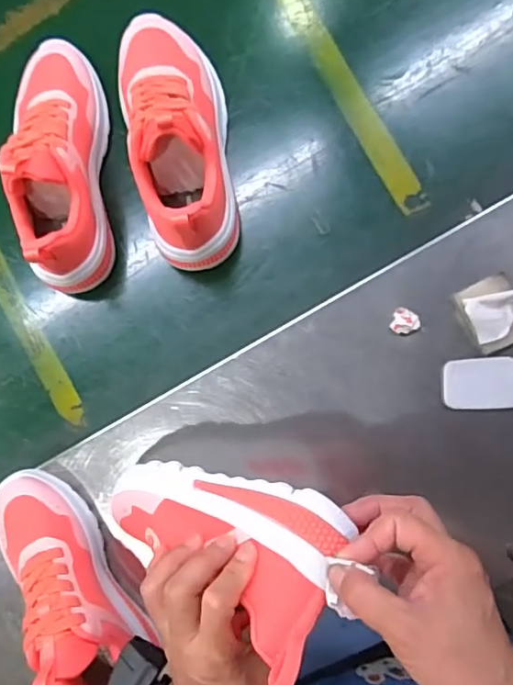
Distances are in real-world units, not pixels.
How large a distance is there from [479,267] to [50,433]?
0.398m

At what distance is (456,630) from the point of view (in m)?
0.271

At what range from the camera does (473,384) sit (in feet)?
1.533

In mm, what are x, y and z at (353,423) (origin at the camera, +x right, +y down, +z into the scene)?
(78, 70, 475)

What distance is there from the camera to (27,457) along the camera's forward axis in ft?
1.649

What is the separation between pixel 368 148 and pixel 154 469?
1.089 ft

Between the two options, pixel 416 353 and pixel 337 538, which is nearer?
pixel 337 538

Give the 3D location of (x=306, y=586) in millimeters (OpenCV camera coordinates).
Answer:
(28, 140, 312)

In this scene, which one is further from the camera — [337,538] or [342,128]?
[342,128]

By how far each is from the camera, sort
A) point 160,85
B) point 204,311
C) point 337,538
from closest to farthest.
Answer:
1. point 337,538
2. point 160,85
3. point 204,311

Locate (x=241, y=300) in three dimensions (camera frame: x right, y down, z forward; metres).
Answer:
(-0.016, -0.035, 0.516)

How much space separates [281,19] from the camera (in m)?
0.531

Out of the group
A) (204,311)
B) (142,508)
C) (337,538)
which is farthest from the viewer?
(204,311)

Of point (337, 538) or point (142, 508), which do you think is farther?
point (142, 508)

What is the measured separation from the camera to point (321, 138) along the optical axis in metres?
0.526

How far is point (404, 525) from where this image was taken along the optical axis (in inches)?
12.11

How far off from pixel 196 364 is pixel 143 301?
0.084m

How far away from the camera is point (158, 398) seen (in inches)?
18.93

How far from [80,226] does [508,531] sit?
42.4 centimetres

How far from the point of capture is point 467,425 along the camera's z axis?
0.469 meters

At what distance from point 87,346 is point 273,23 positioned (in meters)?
0.330

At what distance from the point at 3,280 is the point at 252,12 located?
331mm

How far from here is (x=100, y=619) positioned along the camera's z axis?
388 mm
